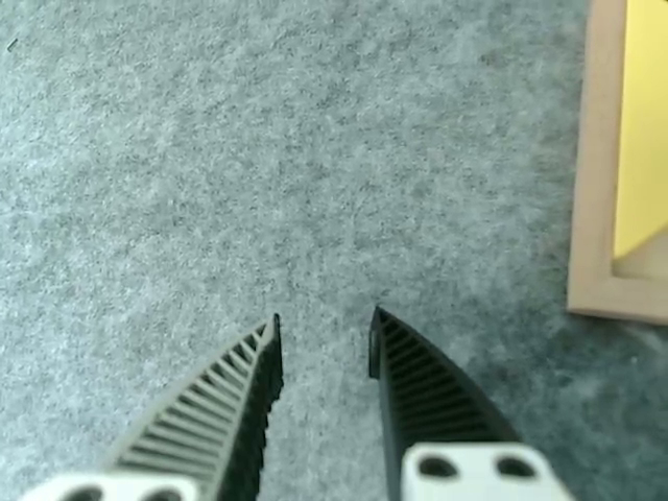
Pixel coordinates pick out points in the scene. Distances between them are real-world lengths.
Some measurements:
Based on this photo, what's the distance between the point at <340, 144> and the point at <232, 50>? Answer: 7.4 cm.
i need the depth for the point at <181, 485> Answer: 7.2 cm.
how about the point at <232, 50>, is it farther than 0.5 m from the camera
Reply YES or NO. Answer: NO.
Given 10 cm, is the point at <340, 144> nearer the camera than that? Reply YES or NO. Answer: NO.
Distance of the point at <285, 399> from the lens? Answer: 15.8 cm.
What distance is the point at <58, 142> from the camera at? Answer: 22.8 cm.
